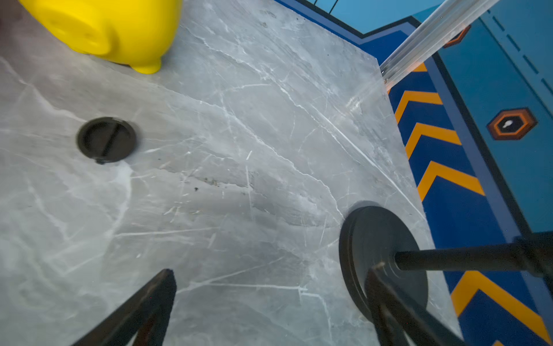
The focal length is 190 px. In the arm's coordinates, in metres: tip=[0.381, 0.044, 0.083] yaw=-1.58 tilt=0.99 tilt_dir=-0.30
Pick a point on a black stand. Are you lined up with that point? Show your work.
Black stand: at (374, 248)
Spot straight below the gripper: (235, 277)
Error right in the picture ≈ 0.143 m
Error up in the picture ≈ 0.025 m
Picture right, in the arm's axes = (cos(yaw), sin(yaw)) = (cos(-1.58), sin(-1.58)) = (-0.009, -1.000)
Picture up, in the arm's axes = (-sin(yaw), cos(yaw)) = (1.000, -0.009)
Move = error right × picture right + error up × picture up = 0.143 × (-0.009, -1.000) + 0.025 × (1.000, -0.009) = (0.024, -0.143) m
Target = tip + move = (0.381, 0.044) + (0.024, -0.143) = (0.405, -0.099) m
Distance to move = √(0.024² + (-0.143)²) = 0.145 m
Lined up (within 0.02 m)? 0.145 ≥ 0.02, so no
